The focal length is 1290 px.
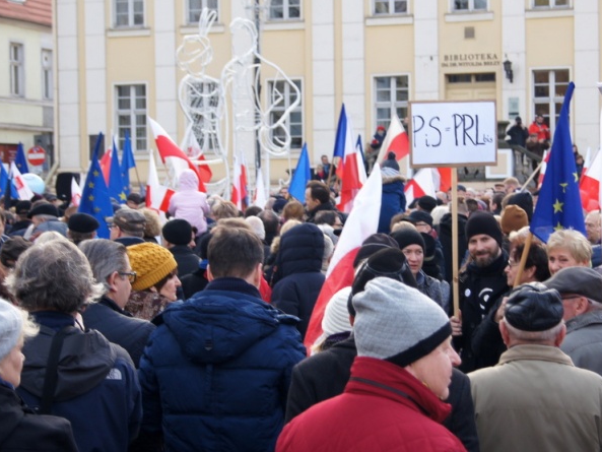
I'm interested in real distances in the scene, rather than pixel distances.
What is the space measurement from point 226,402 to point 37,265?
91cm

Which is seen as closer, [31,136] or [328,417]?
[328,417]

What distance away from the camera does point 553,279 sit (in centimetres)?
595

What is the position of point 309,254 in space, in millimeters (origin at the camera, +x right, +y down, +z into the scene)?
(50, 175, 7971)

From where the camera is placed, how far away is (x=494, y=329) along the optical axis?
6.85 meters

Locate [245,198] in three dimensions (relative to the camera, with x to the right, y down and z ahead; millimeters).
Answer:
(-895, -440, 20840)

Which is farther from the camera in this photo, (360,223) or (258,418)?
(360,223)

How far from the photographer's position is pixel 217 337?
5096mm

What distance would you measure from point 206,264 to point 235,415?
3120mm

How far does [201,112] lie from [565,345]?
61.7 feet

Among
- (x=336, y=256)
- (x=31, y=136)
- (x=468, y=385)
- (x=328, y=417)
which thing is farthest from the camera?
(x=31, y=136)

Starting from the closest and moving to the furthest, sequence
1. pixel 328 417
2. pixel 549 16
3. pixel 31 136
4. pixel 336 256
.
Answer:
pixel 328 417 < pixel 336 256 < pixel 549 16 < pixel 31 136

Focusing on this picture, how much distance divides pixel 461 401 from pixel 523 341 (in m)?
0.48

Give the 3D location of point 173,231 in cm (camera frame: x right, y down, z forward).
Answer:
(-93, 4, 947)

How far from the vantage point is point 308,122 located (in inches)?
1433

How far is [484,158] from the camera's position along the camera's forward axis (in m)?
9.34

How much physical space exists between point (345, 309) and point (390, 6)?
31.8 m

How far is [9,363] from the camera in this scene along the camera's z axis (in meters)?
4.21

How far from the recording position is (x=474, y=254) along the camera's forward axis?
26.4ft

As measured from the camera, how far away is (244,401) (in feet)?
16.8

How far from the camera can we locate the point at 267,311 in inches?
207

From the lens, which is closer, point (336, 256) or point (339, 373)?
point (339, 373)

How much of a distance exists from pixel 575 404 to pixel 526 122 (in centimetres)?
3095
